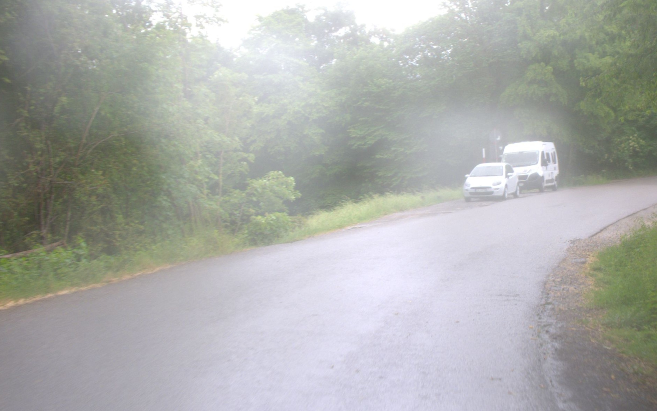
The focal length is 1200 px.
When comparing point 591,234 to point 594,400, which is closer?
point 594,400

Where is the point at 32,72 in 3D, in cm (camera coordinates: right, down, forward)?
(-653, -292, 2650)

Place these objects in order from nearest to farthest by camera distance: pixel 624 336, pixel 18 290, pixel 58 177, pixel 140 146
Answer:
pixel 624 336 → pixel 18 290 → pixel 58 177 → pixel 140 146

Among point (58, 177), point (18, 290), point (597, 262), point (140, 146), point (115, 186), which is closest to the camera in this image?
point (18, 290)

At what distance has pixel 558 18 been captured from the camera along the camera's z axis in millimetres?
77476

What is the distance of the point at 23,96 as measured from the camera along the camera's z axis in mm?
26022

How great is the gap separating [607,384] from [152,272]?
9899mm

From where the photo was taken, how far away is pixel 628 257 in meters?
19.7

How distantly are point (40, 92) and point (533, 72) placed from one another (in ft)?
176

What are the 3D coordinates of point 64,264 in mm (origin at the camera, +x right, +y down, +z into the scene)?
(-4193, 929, 19049)

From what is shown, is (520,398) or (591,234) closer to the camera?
(520,398)

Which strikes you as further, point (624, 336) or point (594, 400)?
point (624, 336)

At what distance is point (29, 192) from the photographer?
82.6ft

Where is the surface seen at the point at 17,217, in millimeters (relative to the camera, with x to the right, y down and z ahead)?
(-6321, 232, 24449)

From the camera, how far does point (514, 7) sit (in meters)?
75.2

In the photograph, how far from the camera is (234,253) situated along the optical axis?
2251cm

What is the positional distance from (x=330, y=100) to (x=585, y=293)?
6349cm

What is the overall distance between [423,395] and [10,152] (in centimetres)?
1742

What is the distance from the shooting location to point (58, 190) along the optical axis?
83.3 feet

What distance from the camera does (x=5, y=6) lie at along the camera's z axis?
25582 millimetres

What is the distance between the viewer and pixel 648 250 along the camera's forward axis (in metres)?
19.3

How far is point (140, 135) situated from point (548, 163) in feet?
101

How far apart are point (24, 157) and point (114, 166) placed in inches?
87.3
